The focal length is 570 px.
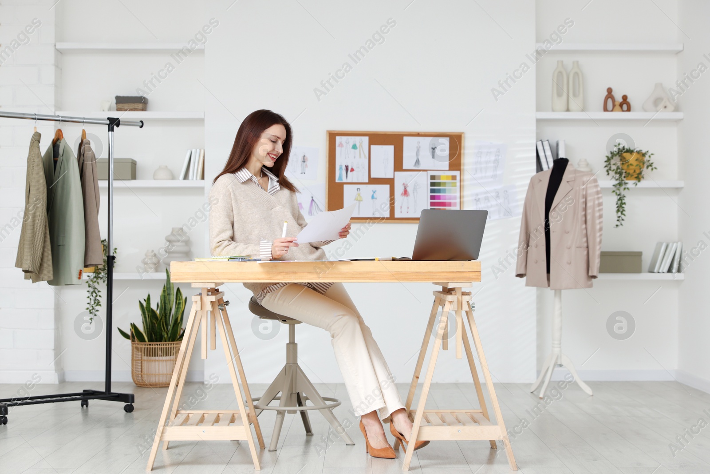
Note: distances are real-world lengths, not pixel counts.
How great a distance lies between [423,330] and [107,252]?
198 centimetres

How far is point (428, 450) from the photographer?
7.50 ft

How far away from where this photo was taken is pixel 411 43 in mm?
3760

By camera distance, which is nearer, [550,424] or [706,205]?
[550,424]

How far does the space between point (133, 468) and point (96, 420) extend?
2.79 ft

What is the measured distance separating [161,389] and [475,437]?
2222 mm

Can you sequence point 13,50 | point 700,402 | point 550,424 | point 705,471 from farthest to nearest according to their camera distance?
1. point 13,50
2. point 700,402
3. point 550,424
4. point 705,471

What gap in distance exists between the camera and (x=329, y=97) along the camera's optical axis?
373 cm

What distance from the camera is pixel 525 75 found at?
12.3ft

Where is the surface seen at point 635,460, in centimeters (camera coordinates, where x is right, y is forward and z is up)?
(106, 215, -84)

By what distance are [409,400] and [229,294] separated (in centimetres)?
170

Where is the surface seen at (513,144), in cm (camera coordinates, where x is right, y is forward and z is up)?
(104, 375, 61)

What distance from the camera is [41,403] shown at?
9.41ft

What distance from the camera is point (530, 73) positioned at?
3746 mm

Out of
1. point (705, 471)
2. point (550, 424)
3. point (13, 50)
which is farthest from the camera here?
point (13, 50)

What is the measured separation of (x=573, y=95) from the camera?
12.8 ft

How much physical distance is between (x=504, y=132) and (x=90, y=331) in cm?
307

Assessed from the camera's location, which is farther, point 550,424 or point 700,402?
point 700,402

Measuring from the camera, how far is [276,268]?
1.90 meters

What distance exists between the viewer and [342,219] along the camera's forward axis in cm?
181

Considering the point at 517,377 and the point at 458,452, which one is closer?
the point at 458,452

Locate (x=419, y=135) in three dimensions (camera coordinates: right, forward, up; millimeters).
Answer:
(419, 3727, 663)

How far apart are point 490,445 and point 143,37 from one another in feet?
11.2
